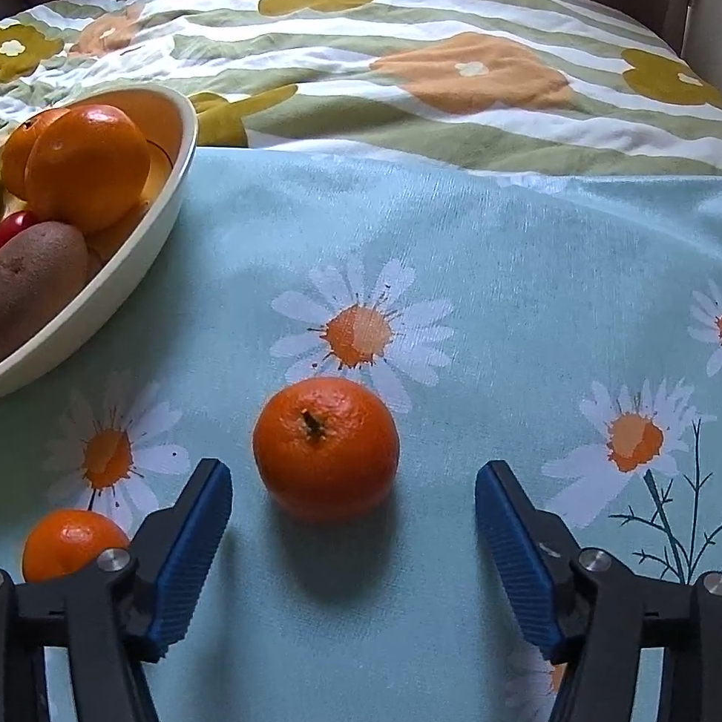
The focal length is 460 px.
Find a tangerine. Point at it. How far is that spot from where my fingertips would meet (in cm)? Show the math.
Where the fingertips would meet: at (354, 479), depth ~ 12.9 cm
Tangerine: at (325, 448), depth ~ 10.5 cm
Ahead = object depth - fingertip depth = 10.5 - 12.9 = -2.4 cm
Right of the fingertips ~ -0.7 cm
Down from the fingertips ~ -1.4 cm
Total distance = sqrt(ahead**2 + right**2 + down**2) = sqrt((-2.4)**2 + (-0.7)**2 + (-1.4)**2) = 2.9 cm
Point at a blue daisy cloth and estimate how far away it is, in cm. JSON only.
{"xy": [498, 263], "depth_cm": 16.0}
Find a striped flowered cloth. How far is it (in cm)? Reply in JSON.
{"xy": [349, 47], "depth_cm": 61.1}
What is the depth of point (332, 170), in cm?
19.4
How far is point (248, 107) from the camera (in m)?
0.502
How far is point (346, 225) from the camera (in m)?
0.176
